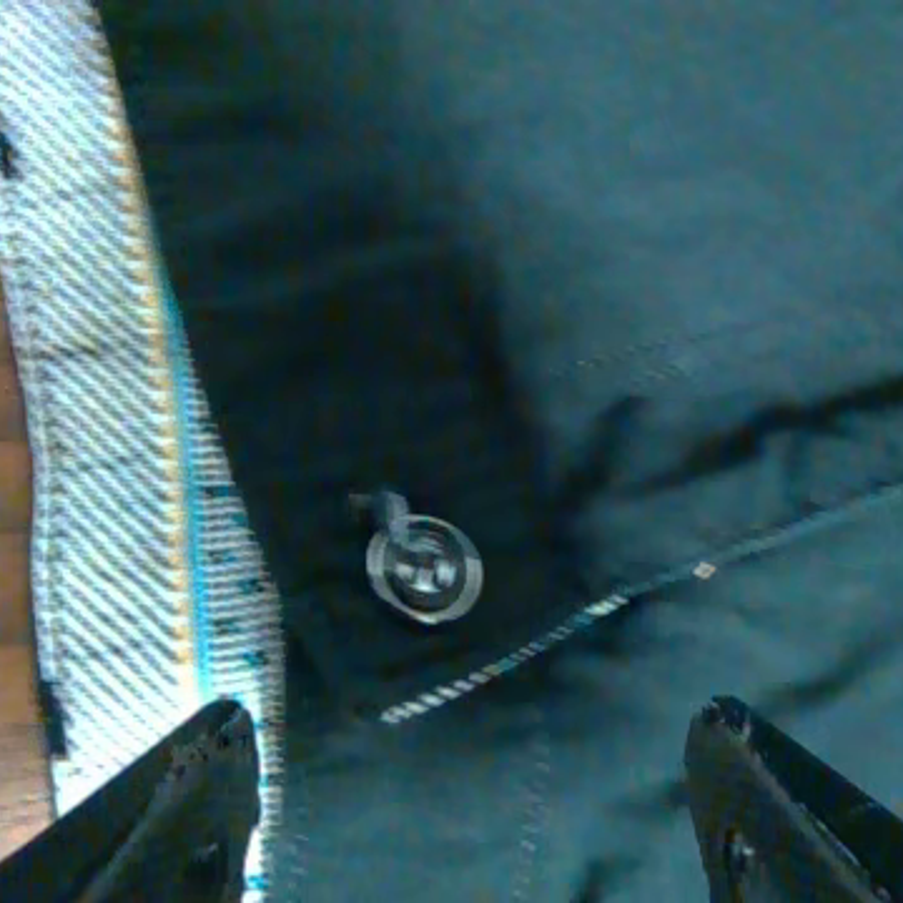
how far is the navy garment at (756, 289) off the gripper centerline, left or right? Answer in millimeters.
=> Estimate: 52 mm to the right.
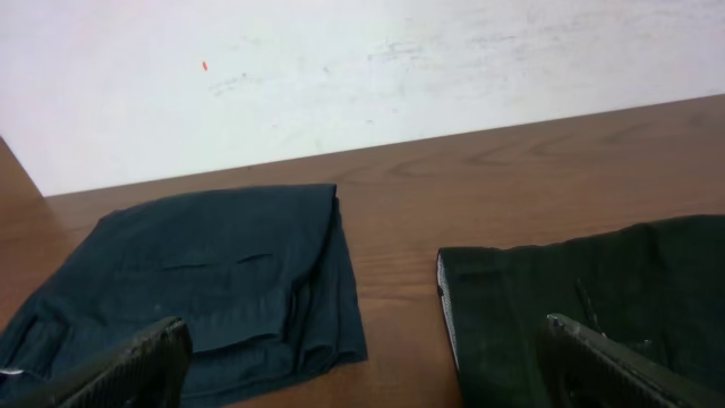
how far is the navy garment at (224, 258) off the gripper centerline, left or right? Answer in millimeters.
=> Estimate: 122 mm to the left.
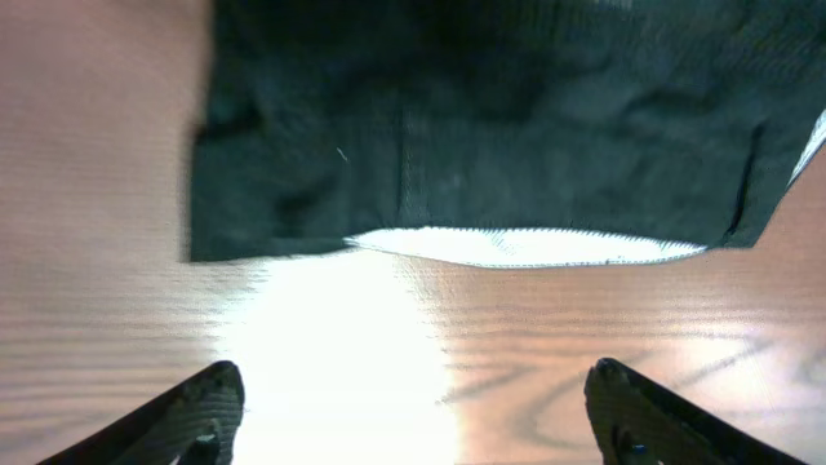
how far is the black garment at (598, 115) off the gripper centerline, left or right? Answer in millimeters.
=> Estimate: 84 mm to the right.
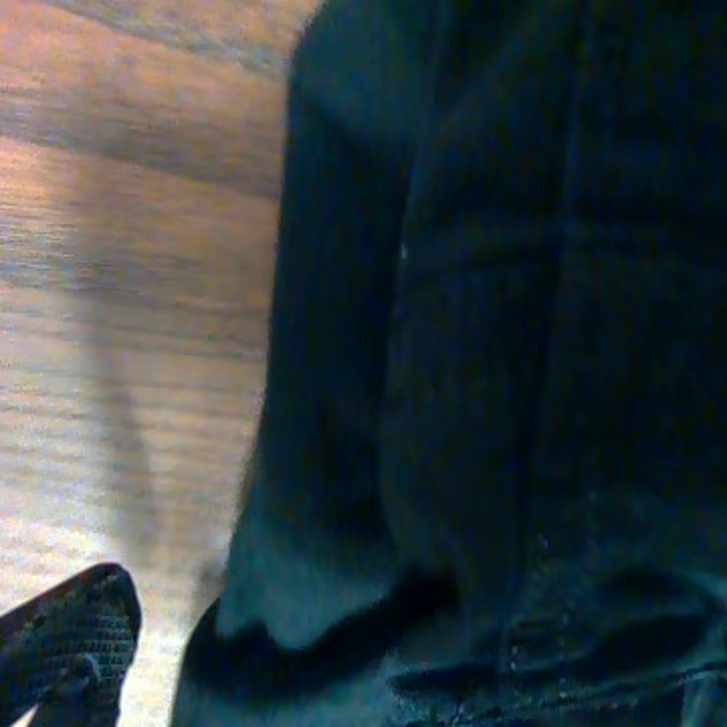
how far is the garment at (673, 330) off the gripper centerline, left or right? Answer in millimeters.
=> Estimate: 32 mm to the right.
